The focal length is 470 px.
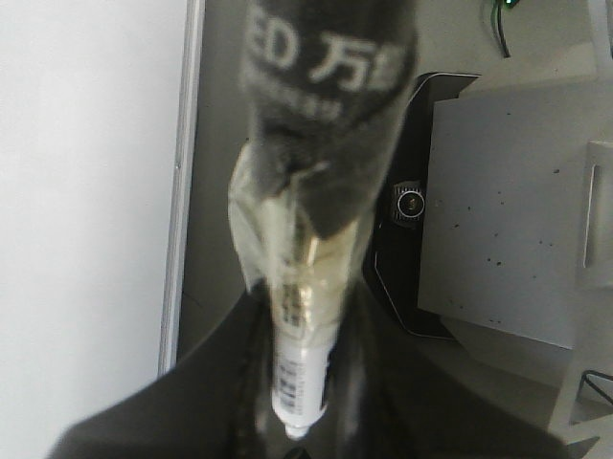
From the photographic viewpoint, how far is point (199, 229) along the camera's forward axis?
106.0 centimetres

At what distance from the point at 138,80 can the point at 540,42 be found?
965mm

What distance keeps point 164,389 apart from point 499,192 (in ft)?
2.070

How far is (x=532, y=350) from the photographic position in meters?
0.624

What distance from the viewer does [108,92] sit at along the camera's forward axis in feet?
1.062

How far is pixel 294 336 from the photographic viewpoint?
95 mm

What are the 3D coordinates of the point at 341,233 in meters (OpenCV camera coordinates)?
(0.005, 0.004, 0.074)

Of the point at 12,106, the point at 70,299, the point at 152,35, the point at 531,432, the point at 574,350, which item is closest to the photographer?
the point at 531,432

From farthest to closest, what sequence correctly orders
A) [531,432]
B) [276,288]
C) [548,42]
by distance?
[548,42] → [276,288] → [531,432]

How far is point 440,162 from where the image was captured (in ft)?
2.655

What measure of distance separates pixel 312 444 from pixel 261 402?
0.438 feet

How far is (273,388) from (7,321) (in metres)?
0.246

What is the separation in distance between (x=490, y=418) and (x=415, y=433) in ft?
0.041

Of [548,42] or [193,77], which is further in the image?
[548,42]

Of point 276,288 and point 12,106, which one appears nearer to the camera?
point 276,288

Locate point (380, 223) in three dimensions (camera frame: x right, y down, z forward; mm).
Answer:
(147, 30, 940)

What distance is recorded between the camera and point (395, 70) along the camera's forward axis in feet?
0.212

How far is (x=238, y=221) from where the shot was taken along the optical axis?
0.296 feet

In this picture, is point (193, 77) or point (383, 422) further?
point (193, 77)

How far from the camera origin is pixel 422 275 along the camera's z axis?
83.8 cm

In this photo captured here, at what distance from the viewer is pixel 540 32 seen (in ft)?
3.362

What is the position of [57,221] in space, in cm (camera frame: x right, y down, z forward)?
(-16.0, 0.8, 30.4)
